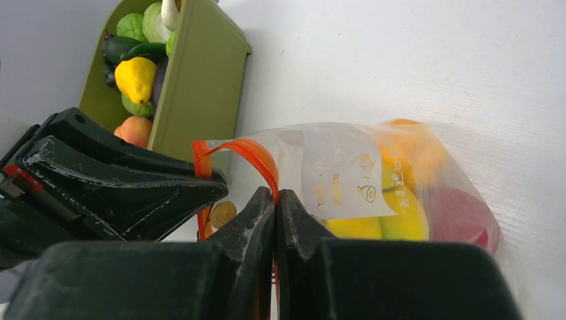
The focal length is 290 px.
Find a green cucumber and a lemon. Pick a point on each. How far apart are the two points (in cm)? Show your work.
Green cucumber: at (150, 48), depth ≈ 45.2 cm
Lemon: at (134, 73), depth ≈ 45.8 cm
Difference in the image plane ≈ 4.7 cm
Depth difference = 45.8 - 45.2 = 0.6 cm
Distance = √(difference in the image plane² + depth difference²) = √(4.7² + 0.6²) = 4.7 cm
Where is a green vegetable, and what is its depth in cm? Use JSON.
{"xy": [128, 28], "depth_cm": 52.4}
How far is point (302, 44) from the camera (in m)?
0.48
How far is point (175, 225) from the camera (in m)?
0.22
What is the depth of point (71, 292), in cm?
3.1
